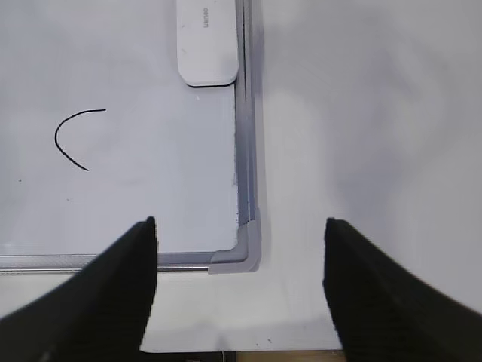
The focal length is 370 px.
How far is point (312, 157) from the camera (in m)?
0.386
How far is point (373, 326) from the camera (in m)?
0.085
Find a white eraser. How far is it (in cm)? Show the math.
Location: (208, 63)
Edge pixels: (177, 43), (237, 43)
Size in pixels = 237 - 177 = 60 px
Real size ≈ 6.2 cm
Distance from the camera = focal length · real size / size in pixels = 370 · 6.2 / 60 = 38.2 cm
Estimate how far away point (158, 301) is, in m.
0.358
